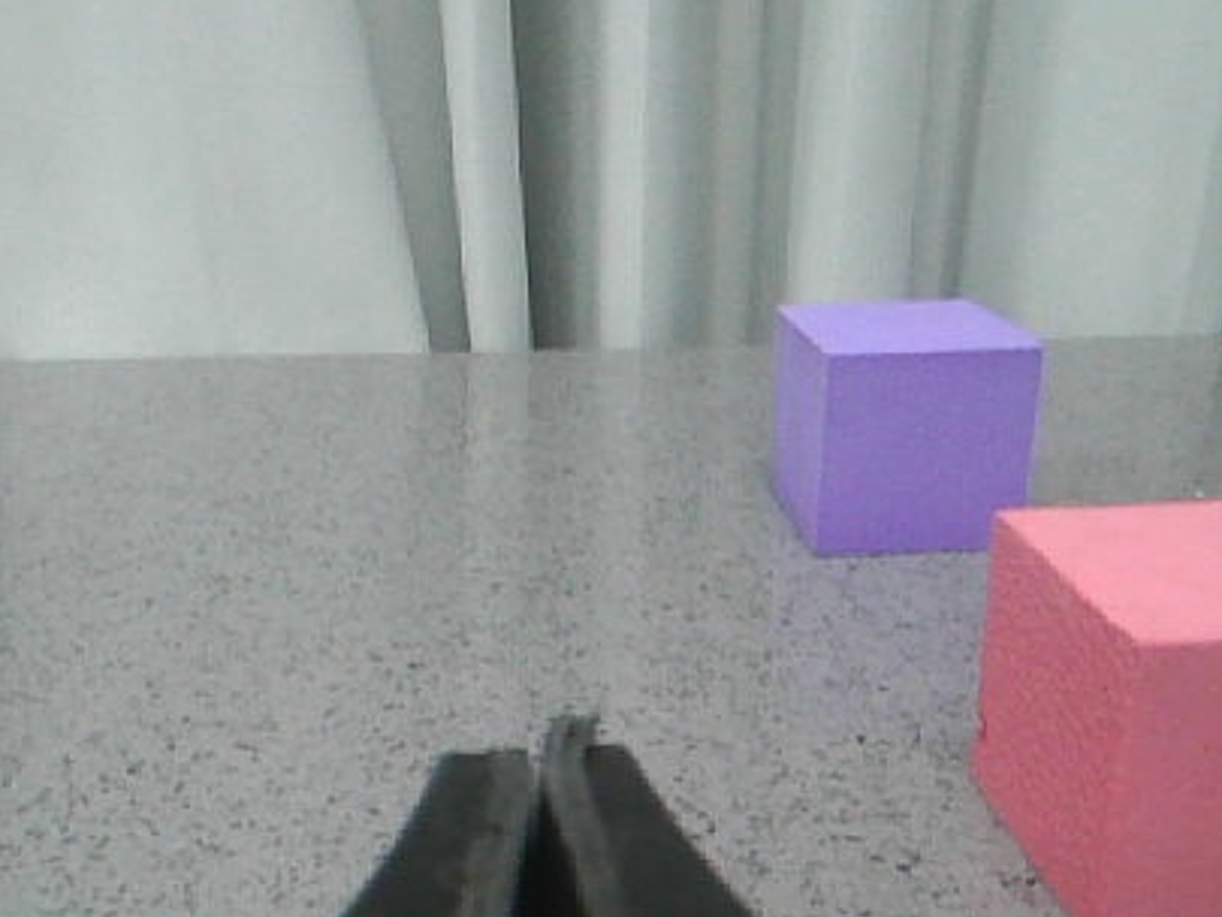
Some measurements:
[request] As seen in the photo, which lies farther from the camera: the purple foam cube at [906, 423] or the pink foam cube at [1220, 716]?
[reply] purple foam cube
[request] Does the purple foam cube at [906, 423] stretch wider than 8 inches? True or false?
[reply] False.
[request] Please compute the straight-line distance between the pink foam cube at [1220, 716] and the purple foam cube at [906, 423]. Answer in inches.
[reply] 7.1
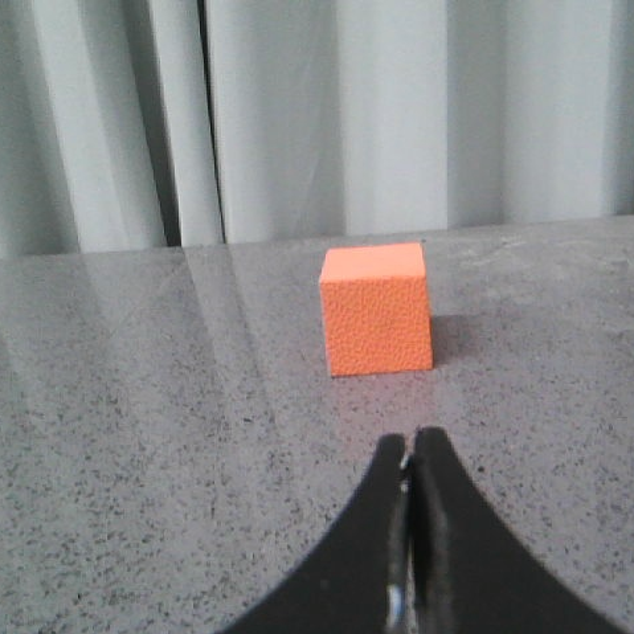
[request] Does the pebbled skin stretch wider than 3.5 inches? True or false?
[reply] False.
